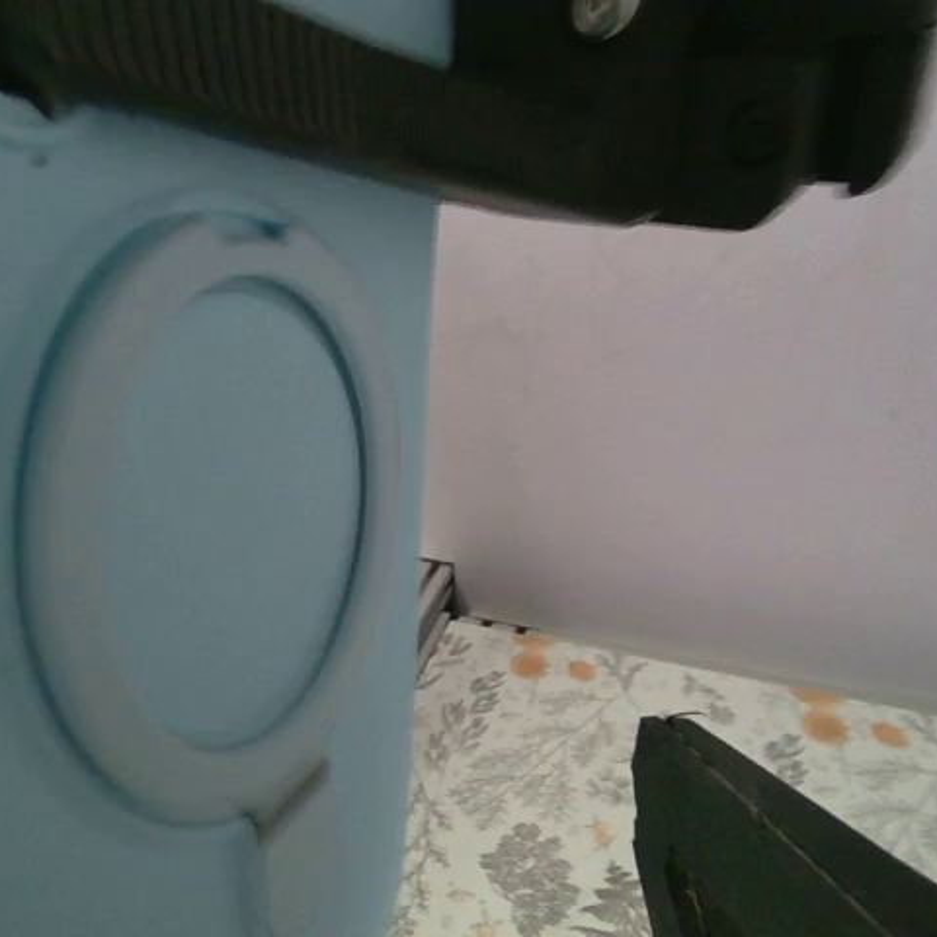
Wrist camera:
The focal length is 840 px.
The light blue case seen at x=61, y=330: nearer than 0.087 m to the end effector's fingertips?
Yep
